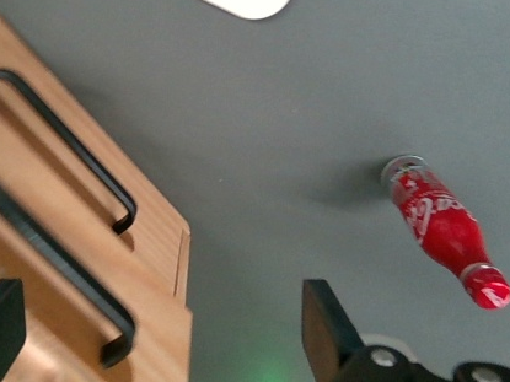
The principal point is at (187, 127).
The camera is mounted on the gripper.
Query: camera frame is x right, y down, z forward. where is the red bottle, in inches?
Result: (8.7, 3.5, 15.9)
